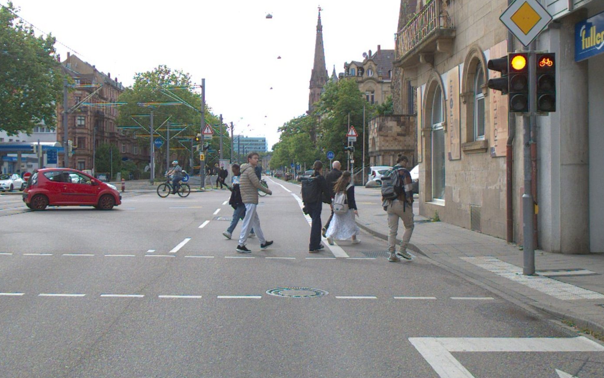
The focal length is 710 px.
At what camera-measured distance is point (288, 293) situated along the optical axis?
8751 millimetres

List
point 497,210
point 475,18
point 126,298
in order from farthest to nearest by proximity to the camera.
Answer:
point 475,18, point 497,210, point 126,298

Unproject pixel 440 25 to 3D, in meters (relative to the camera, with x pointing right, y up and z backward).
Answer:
(3.81, 4.27, -19.50)

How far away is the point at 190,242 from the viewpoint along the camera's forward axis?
14.8 m

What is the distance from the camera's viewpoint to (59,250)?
12960mm

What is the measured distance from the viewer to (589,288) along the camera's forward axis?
9.01m

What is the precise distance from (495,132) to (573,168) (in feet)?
8.66

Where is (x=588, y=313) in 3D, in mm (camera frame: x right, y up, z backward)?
(2835, -1176, -7169)

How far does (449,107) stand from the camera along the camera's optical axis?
18.5 meters

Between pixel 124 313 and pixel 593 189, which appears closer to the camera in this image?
pixel 124 313

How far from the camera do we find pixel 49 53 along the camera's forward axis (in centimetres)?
7770

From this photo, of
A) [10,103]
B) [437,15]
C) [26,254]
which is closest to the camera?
[26,254]

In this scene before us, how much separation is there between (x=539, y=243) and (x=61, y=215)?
1525cm

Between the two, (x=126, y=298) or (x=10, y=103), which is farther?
(x=10, y=103)

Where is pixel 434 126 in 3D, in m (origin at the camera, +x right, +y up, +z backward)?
(3.95, 1.78, -21.29)

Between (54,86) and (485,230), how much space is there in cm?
6874

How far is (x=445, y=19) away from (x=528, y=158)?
19.1 feet

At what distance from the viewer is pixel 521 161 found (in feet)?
44.7

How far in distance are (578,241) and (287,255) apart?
16.7 ft

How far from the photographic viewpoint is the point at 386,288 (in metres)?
9.22

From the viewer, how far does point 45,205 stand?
80.5ft

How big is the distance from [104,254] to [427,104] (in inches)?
472

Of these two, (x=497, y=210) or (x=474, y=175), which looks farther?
(x=474, y=175)
